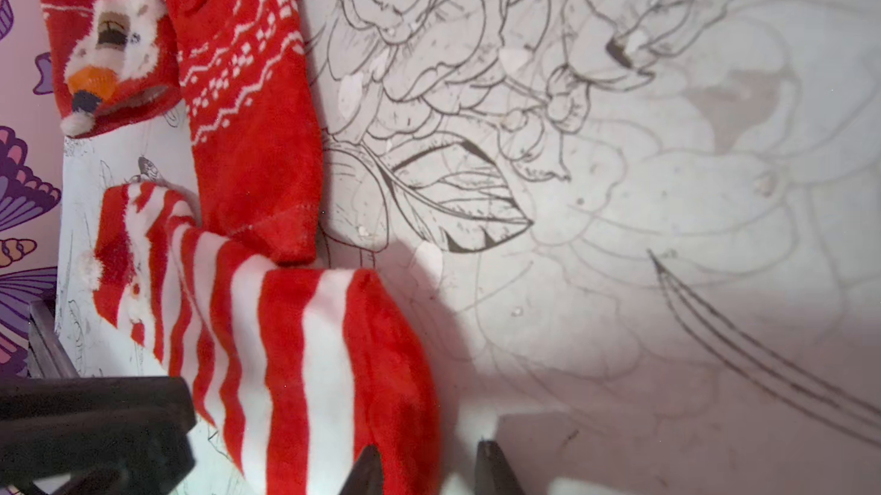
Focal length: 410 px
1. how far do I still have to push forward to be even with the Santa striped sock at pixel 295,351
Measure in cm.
2.9 cm
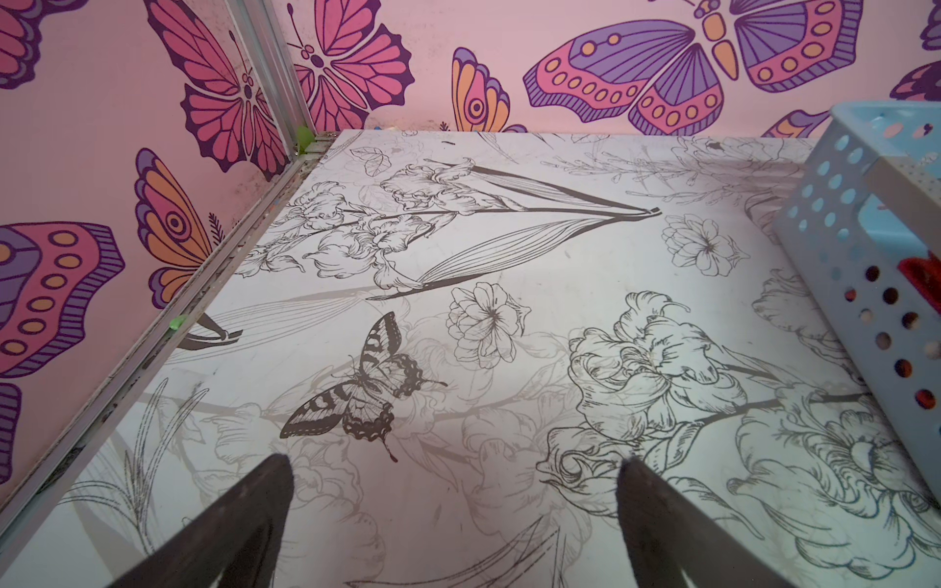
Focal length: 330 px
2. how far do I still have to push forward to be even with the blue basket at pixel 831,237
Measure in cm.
12.4 cm
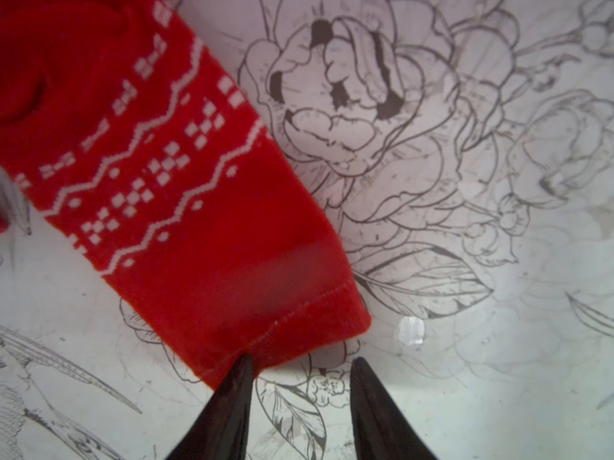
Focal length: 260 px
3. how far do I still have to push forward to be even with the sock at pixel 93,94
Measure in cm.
2.5 cm
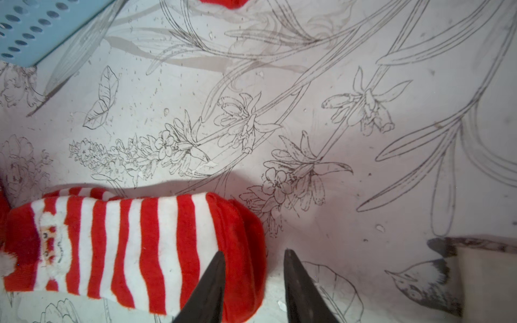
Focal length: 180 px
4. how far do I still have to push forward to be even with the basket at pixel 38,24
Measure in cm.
15.8 cm
